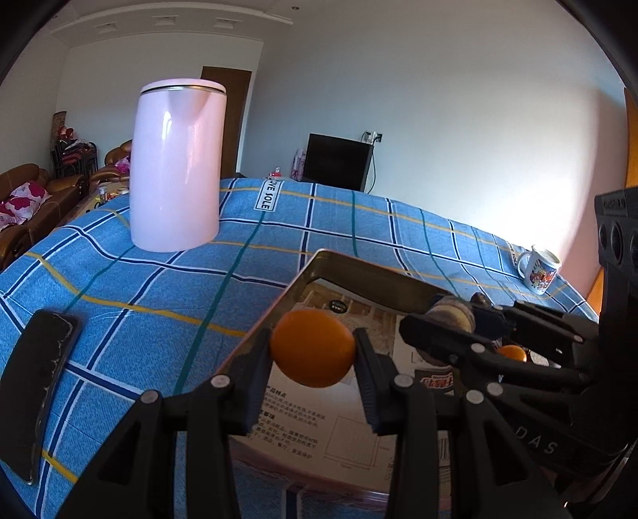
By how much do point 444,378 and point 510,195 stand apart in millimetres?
1314

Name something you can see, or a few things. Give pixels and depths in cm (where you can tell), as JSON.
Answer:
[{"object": "orange fruit", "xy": [313, 347], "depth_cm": 9.7}, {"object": "phone", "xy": [36, 391]}, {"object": "mug", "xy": [538, 272]}, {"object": "shallow tin tray", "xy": [359, 267], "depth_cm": 24.2}]

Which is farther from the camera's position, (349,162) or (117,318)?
(349,162)

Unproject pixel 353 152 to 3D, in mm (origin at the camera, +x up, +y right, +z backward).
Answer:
(874, 302, -1593)

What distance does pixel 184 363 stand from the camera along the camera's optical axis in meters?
0.146

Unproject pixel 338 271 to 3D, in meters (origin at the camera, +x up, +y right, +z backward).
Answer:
(0.002, 0.027, -0.253)

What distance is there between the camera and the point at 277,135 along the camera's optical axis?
9.322 feet

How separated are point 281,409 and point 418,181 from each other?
63.53 inches

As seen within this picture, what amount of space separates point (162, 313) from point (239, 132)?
4.536 meters

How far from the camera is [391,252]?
390 mm

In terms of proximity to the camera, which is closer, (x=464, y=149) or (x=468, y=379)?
(x=468, y=379)

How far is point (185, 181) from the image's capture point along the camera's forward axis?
0.814 ft

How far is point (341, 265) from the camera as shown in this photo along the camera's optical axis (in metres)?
0.248

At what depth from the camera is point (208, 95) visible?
0.673ft

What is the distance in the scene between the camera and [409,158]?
142.5cm

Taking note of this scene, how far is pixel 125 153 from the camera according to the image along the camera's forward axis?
7.715 feet

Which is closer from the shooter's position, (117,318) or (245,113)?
(117,318)

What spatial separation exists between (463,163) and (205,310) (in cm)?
150.6
